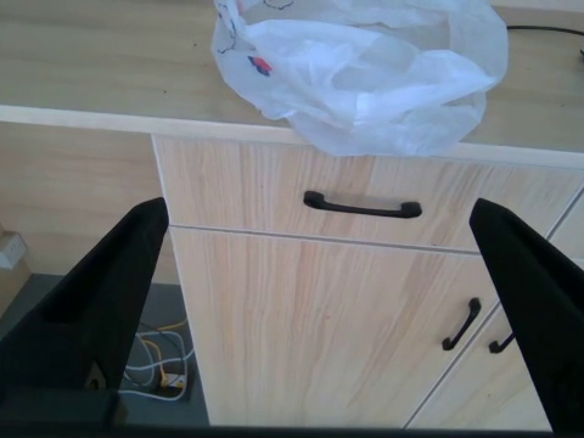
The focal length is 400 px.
the spot at pixel (510, 297) distance to camera: 10.6 centimeters
farther from lens, the spot at pixel (213, 348) or the spot at pixel (134, 372): the spot at pixel (134, 372)
the spot at pixel (61, 270) distance from viewpoint: 129.2 centimeters
